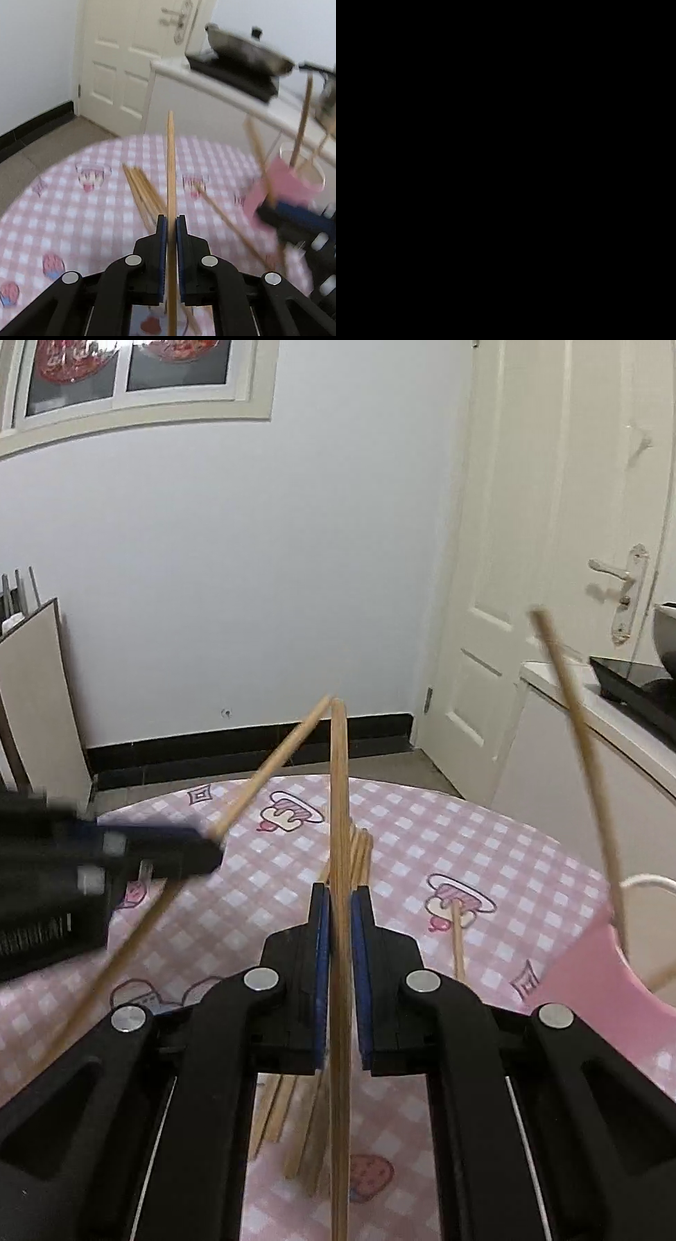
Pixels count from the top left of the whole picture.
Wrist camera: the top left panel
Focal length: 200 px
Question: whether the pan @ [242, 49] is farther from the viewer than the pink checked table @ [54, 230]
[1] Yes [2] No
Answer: 1

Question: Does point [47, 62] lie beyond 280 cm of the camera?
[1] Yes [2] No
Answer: 2

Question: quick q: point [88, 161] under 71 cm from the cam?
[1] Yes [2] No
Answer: 1

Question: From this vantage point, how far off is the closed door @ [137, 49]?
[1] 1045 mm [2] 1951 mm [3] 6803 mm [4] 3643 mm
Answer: 1

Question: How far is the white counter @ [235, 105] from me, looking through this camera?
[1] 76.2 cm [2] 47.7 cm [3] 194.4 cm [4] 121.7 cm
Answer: 2

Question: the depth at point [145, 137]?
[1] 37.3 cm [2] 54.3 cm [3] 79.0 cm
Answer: 1

